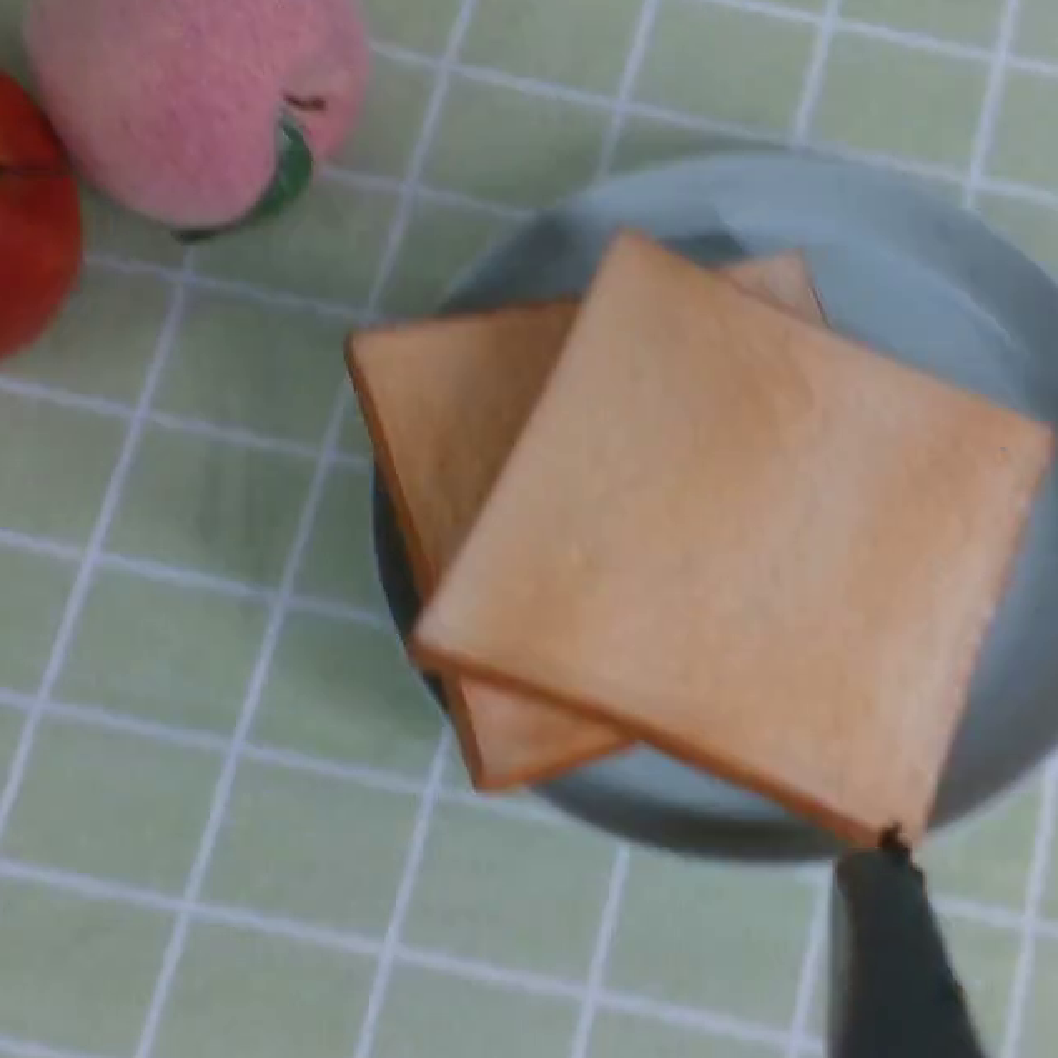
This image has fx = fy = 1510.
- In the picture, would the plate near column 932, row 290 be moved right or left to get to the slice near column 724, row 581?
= left
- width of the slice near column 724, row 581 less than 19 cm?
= yep
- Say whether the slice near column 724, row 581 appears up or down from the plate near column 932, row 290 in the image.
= down
